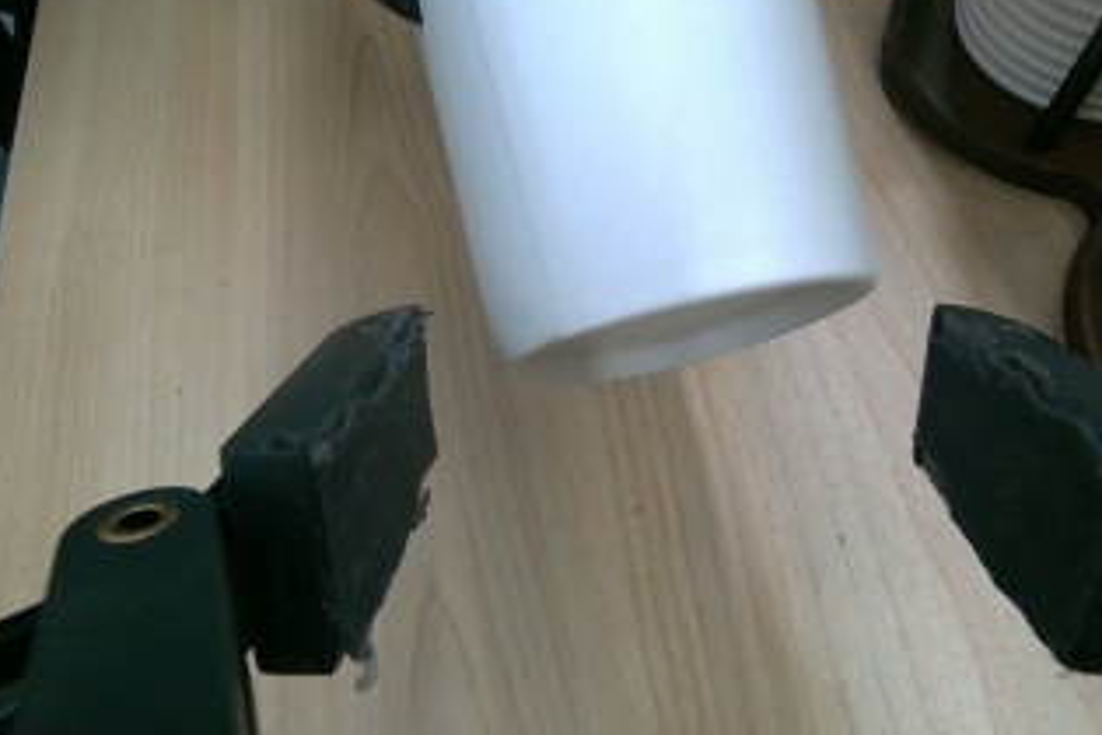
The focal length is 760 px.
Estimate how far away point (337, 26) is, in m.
0.264
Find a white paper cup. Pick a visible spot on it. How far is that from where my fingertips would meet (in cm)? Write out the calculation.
Where the fingertips would meet: at (673, 372), depth: about 11.2 cm
White paper cup: at (627, 57), depth: about 9.1 cm
Ahead = object depth - fingertip depth = 9.1 - 11.2 = -2.1 cm
Right of the fingertips: about -0.7 cm
Down from the fingertips: about -3.9 cm
Total distance = sqrt(ahead^2 + right^2 + down^2) = sqrt((-2.1)^2 + (-0.7)^2 + (-3.9)^2) = 4.5 cm
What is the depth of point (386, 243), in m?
0.220
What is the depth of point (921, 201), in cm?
20.6
